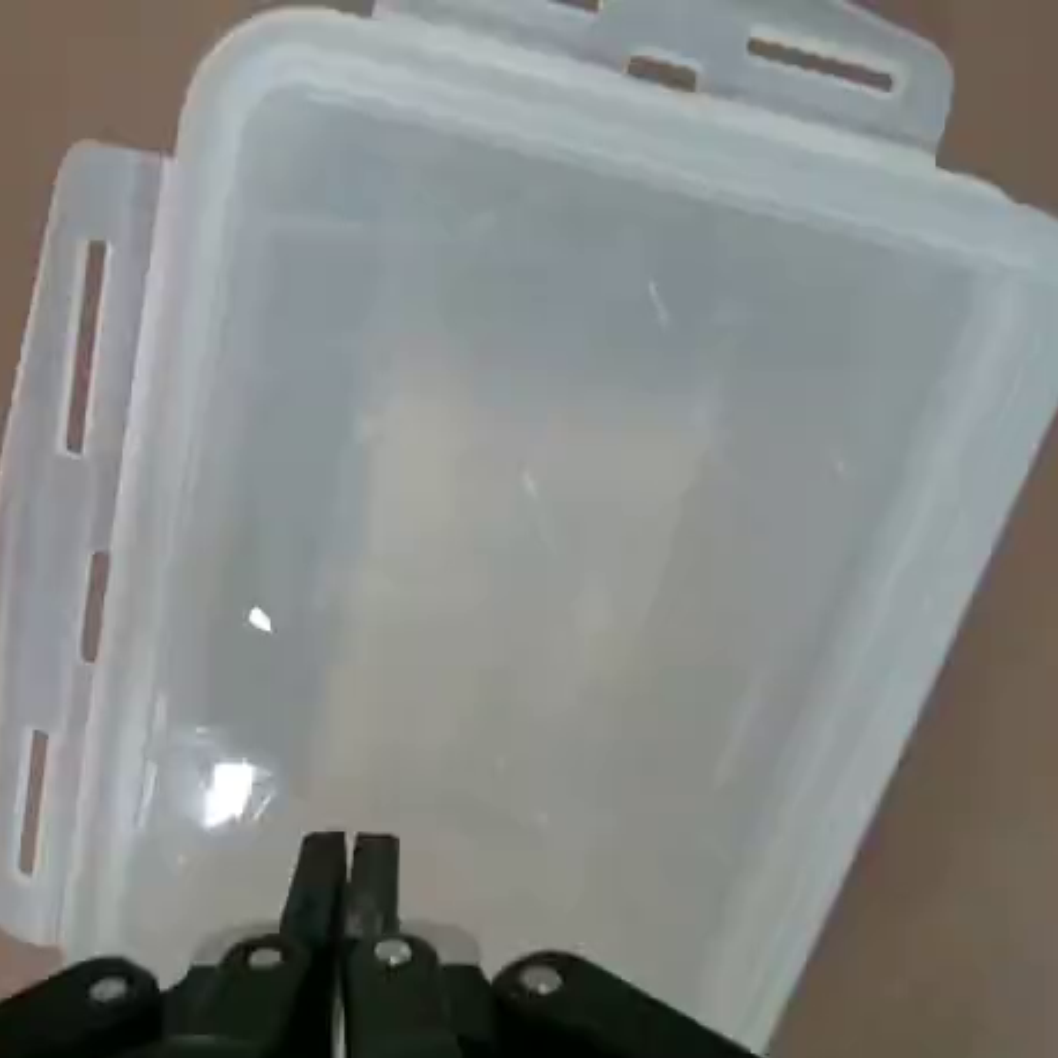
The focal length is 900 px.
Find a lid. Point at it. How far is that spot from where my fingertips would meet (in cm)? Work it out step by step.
Where the fingertips would meet: at (353, 871), depth ≈ 15.6 cm
Lid: at (587, 414), depth ≈ 24.6 cm
Forward = object depth - fingertip depth = 24.6 - 15.6 = 9.0 cm
Right of the fingertips ≈ 5.9 cm
Down from the fingertips ≈ -9.4 cm
Distance = sqrt(forward^2 + right^2 + down^2) = sqrt(9.0^2 + 5.9^2 + (-9.4)^2) = 14.3 cm
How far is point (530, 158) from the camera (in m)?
0.22
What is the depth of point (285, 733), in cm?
27.1
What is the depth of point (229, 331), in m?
0.22
